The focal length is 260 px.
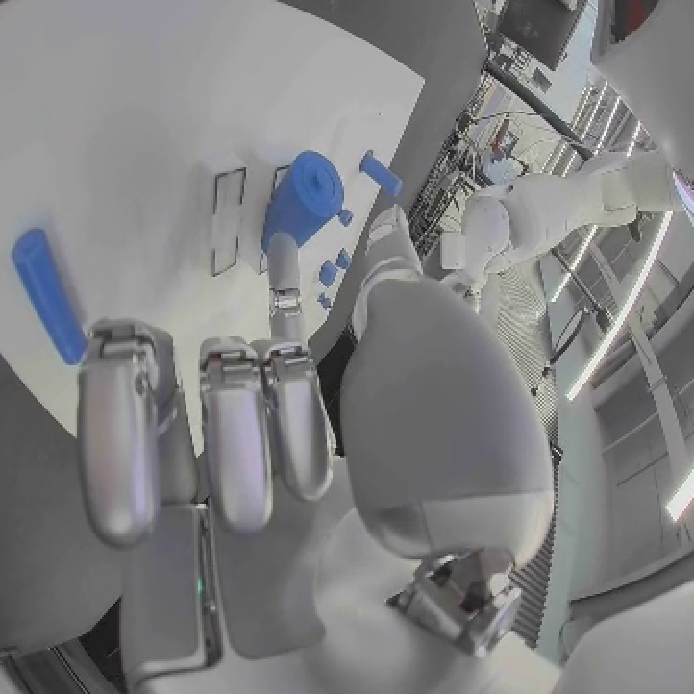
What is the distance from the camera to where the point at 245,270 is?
0.585 ft

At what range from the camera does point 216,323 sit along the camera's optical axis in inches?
7.35

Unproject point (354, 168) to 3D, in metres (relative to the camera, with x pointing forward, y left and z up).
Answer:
(0.224, -0.008, 0.137)

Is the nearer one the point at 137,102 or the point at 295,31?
the point at 137,102

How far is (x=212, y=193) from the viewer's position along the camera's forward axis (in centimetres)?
11.3

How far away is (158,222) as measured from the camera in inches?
3.75

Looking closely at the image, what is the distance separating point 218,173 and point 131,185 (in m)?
0.04

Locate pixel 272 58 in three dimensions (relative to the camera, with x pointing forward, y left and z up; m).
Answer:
(0.090, 0.036, 0.110)

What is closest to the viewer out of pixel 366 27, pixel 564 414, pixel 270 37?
pixel 270 37

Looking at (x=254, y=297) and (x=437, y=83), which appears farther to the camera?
(x=437, y=83)

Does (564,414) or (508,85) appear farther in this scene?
(564,414)

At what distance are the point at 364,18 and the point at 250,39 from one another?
0.10m

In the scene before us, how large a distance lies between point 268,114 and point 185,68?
54 millimetres

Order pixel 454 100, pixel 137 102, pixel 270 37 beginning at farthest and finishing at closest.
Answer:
pixel 454 100 > pixel 270 37 > pixel 137 102

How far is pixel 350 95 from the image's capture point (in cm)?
15.4

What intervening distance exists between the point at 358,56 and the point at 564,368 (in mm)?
3223

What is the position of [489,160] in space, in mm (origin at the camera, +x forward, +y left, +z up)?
(908, -629, 634)

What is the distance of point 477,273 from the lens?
1.149 ft

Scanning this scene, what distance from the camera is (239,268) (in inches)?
6.73

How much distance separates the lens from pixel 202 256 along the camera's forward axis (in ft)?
0.44

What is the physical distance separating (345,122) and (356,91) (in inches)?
0.85

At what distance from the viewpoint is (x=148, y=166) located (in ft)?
0.25

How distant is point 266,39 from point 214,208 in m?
0.07
